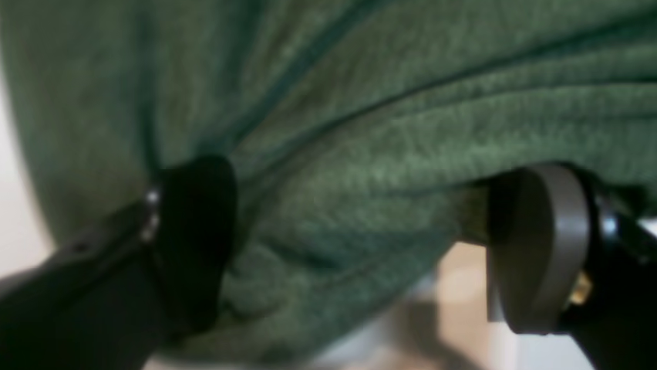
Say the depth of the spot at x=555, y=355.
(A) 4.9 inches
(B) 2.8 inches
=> (A) 4.9 inches
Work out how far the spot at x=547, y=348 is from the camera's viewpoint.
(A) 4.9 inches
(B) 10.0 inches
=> (A) 4.9 inches
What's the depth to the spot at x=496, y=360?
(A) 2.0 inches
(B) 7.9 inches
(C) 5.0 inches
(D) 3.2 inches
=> (C) 5.0 inches
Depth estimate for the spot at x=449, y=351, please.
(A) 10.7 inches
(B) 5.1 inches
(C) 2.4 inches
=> (B) 5.1 inches
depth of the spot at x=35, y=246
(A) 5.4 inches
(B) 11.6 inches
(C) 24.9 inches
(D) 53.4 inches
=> (A) 5.4 inches
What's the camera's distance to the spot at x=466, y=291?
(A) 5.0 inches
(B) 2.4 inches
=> (A) 5.0 inches
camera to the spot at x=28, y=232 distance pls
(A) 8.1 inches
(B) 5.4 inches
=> (B) 5.4 inches
